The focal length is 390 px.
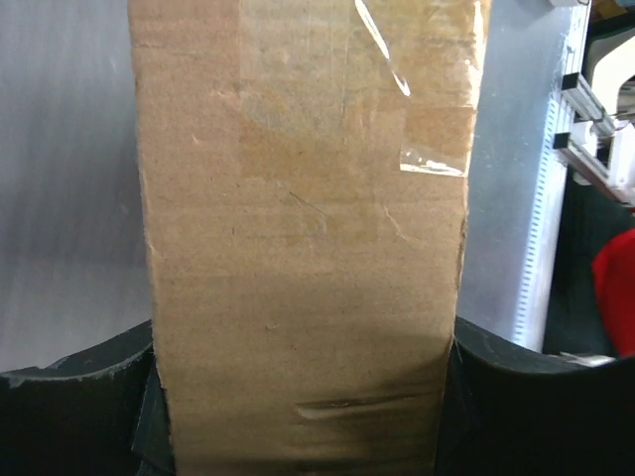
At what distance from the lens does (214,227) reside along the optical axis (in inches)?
2.81

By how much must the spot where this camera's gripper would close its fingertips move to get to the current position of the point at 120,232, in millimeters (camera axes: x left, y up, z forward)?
(134, 23, 119)

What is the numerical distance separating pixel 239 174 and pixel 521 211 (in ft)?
2.25

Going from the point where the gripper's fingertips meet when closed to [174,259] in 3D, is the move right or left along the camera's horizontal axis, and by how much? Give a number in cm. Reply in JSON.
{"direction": "left", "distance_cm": 2.3}

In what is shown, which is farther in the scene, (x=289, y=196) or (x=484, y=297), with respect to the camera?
(x=484, y=297)

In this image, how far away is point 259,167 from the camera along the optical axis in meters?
0.07

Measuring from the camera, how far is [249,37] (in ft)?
0.21

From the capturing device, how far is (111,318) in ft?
0.88

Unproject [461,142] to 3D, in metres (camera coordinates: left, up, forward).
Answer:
(-0.027, 0.018, 0.072)

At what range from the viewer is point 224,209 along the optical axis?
7.1cm

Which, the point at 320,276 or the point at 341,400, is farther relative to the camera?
the point at 320,276

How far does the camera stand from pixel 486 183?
57.2cm

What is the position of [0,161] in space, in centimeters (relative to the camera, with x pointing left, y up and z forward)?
(18.5, 4.6, 22.5)

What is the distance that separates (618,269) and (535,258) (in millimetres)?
467

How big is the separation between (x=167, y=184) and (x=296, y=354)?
0.134 ft

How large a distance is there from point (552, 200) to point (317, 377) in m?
0.80

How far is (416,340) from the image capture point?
83mm

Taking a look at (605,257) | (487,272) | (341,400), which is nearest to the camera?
(341,400)

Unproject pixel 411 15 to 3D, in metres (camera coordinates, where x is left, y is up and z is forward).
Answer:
(-0.016, 0.038, 0.065)

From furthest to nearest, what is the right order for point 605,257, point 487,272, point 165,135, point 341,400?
point 605,257, point 487,272, point 165,135, point 341,400

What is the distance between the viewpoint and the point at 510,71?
59.3cm

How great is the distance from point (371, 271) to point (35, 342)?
0.26 m

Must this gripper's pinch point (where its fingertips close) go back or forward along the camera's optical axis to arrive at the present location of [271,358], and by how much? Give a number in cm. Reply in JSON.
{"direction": "back", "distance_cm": 7.2}

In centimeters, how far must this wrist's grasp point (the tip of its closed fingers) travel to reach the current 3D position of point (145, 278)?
17.9

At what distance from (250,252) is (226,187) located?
13 mm

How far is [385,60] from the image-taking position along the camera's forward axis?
0.219 feet

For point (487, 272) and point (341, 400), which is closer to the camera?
point (341, 400)
